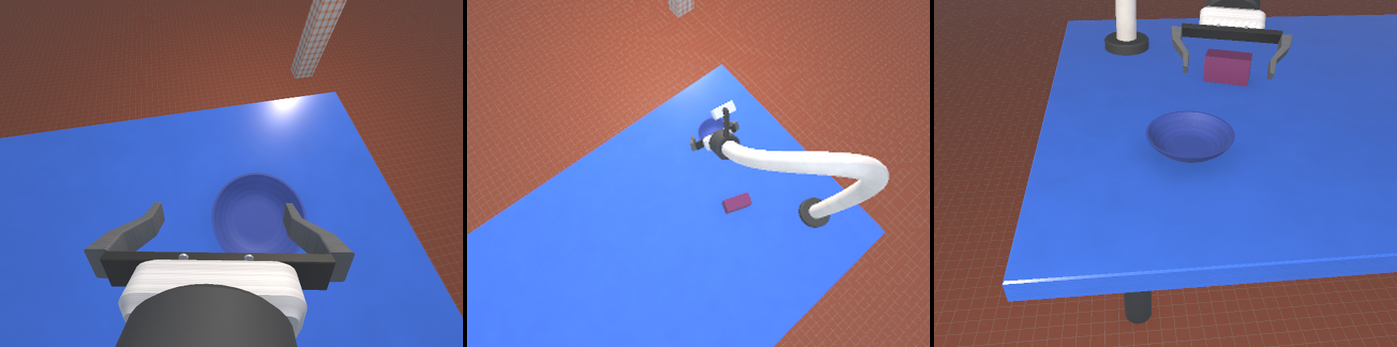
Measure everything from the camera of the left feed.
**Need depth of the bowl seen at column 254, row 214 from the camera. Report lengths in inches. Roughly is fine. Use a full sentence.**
The bowl seen at column 254, row 214 has a depth from the camera of 10 in.

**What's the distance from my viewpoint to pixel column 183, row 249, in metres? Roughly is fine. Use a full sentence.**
From where the picture was taken, pixel column 183, row 249 is about 0.24 m away.

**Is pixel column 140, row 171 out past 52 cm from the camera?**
No

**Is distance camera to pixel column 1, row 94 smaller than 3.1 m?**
Yes

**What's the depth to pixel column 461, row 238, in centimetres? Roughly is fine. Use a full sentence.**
The z-distance from the camera to pixel column 461, row 238 is 112 cm.

